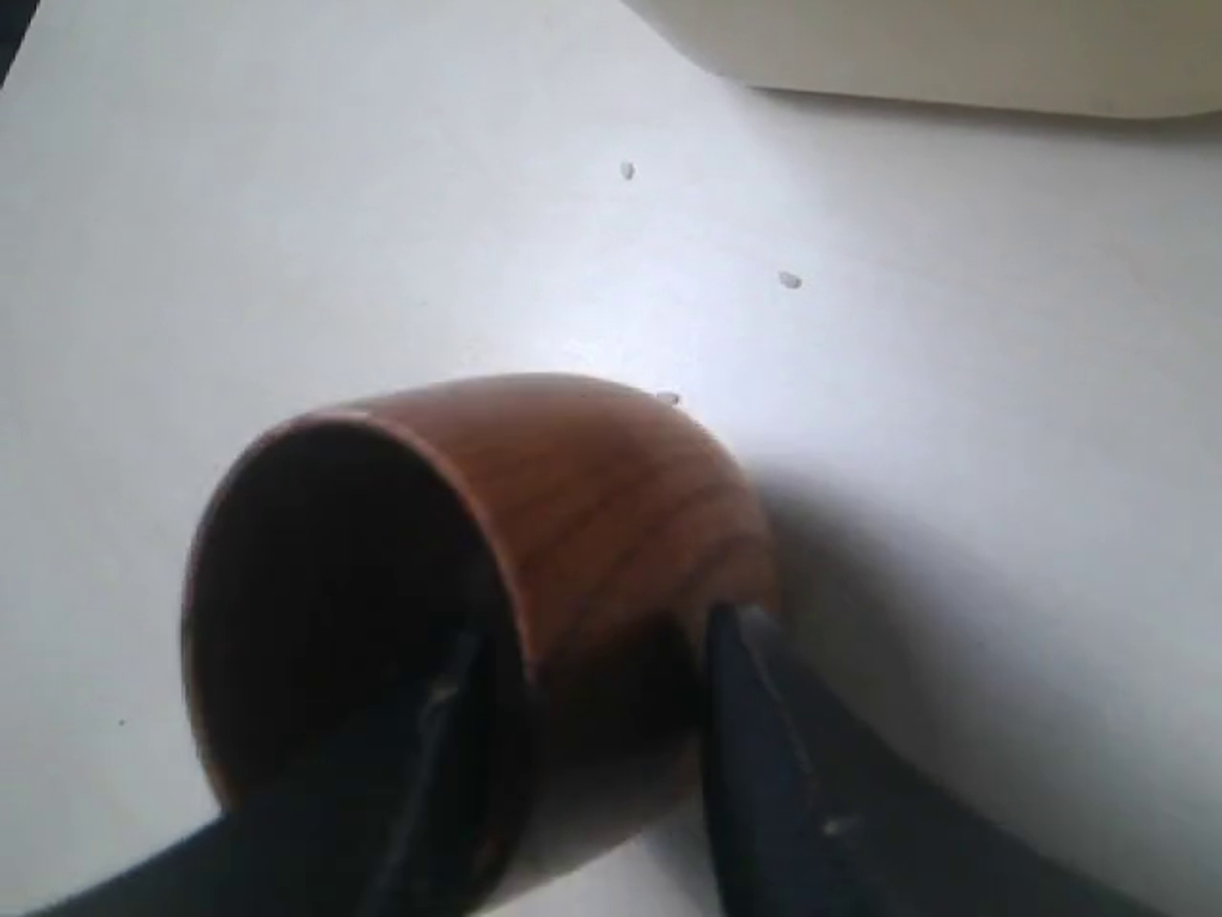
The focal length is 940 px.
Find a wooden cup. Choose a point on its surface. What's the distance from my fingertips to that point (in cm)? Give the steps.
Where the fingertips would meet: at (603, 668), depth ≈ 12.0 cm
Wooden cup: at (562, 505), depth ≈ 9.8 cm
Ahead = object depth − fingertip depth = 9.8 − 12.0 = -2.2 cm
Right of the fingertips ≈ -0.4 cm
Down from the fingertips ≈ -2.3 cm
Total distance = √(ahead² + right² + down²) = √((-2.2)² + (-0.4)² + (-2.3)²) = 3.2 cm
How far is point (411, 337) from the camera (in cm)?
26.1
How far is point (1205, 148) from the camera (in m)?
0.152
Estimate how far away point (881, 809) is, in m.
0.074
